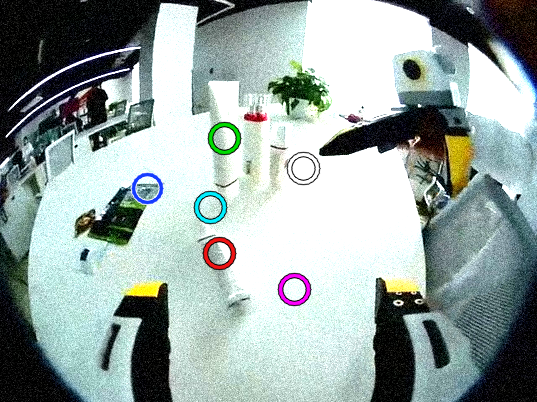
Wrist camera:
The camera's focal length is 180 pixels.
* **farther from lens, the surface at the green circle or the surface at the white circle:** surface at the white circle
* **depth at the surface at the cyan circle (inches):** 10.6
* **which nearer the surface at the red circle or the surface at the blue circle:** surface at the red circle
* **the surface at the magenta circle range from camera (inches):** 6.9
